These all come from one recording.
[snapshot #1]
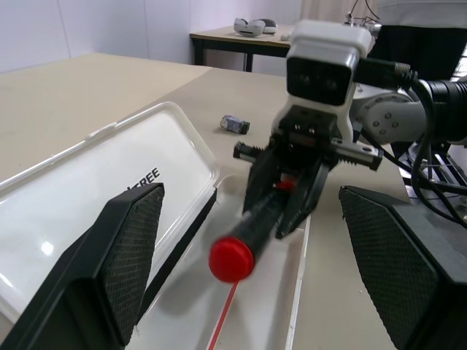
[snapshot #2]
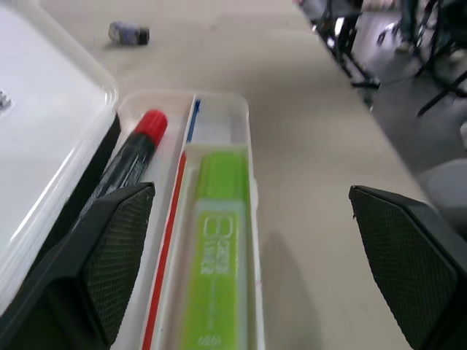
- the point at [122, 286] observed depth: 2.9 in
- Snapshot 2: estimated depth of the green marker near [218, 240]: 5.2 in
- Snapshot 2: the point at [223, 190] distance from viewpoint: 6.2 in
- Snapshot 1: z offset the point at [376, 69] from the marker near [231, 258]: 1.0 in
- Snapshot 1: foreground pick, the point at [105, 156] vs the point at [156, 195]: The point at [156, 195]
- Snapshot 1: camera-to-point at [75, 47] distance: 31.0 in
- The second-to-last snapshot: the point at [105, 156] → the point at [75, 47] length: 29.5 in
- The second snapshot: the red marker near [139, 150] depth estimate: 6.6 in
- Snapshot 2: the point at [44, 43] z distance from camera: 7.0 in
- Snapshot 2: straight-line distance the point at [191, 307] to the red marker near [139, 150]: 3.8 in
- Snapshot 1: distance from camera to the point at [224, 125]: 17.0 in
